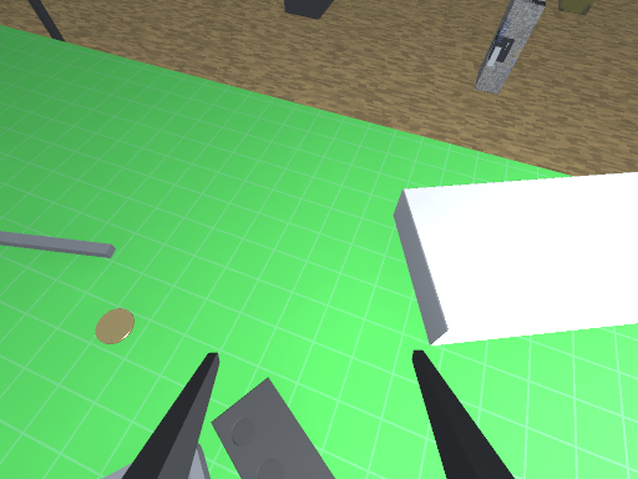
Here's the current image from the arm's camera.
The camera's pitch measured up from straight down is 32 degrees.
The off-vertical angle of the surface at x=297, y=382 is 90 degrees.
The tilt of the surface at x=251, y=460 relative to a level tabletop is 1 degree.
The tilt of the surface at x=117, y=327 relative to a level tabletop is 0 degrees.
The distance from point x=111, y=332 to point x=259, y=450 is 5 inches.
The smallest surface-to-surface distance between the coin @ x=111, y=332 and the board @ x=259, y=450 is 3 inches.
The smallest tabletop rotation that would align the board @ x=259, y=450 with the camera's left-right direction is 52 degrees.
